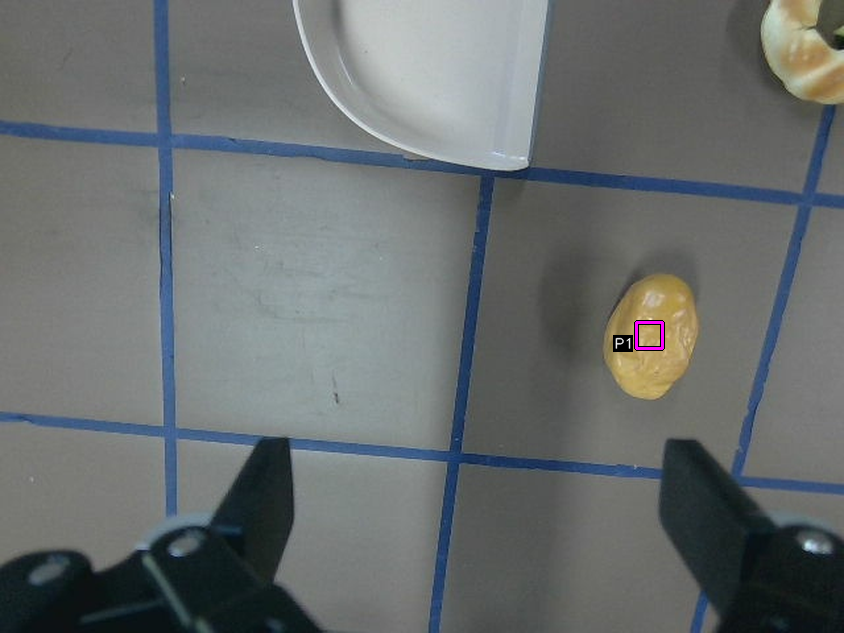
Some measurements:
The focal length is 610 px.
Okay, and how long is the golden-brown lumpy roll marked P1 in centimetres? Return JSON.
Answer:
{"result_cm": 9.3}
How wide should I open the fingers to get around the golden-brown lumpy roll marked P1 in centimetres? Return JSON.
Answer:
{"result_cm": 6.3}
